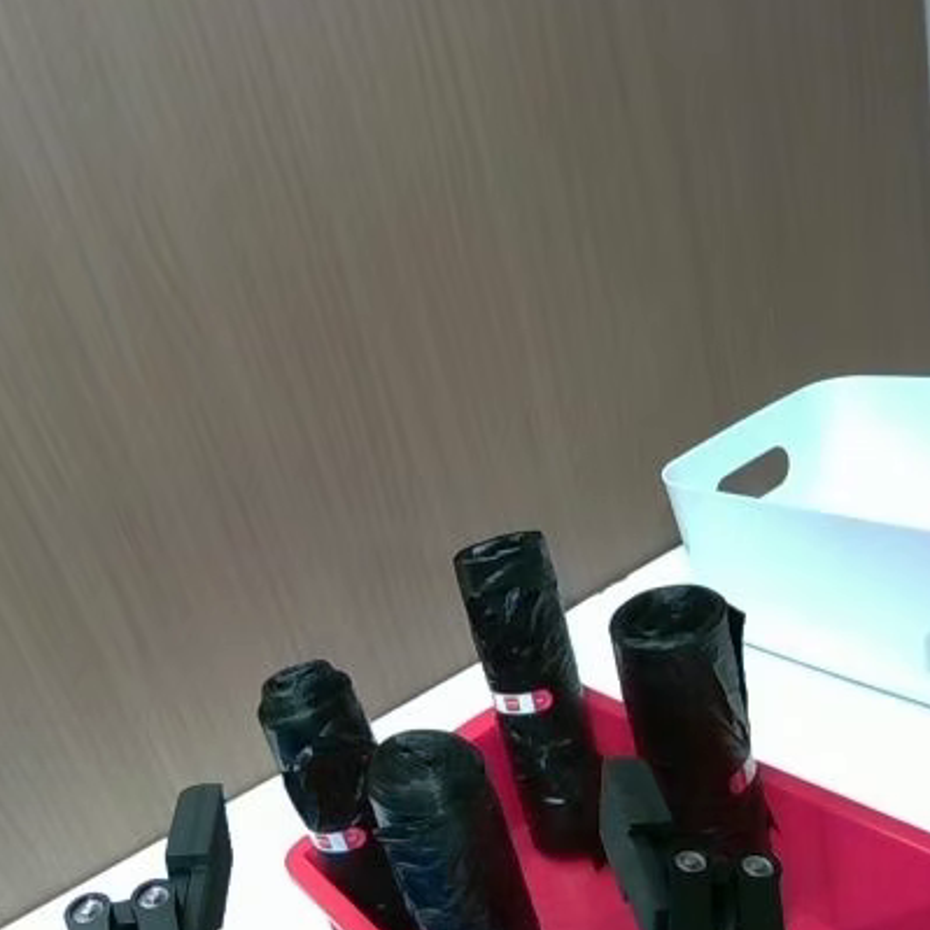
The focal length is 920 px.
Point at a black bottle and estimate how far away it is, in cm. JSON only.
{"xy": [504, 572], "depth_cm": 42.6}
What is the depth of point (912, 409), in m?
0.609
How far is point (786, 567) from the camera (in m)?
0.514
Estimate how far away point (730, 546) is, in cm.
54.5
